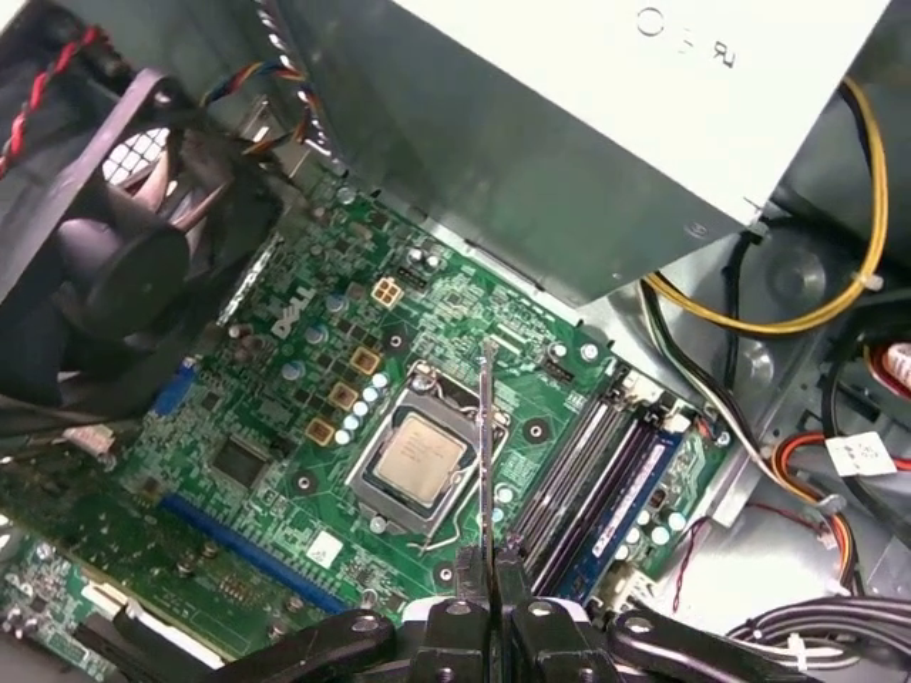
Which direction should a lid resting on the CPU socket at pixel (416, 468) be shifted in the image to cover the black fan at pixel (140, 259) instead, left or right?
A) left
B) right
A

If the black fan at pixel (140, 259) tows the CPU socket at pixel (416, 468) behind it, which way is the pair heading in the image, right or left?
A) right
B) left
B

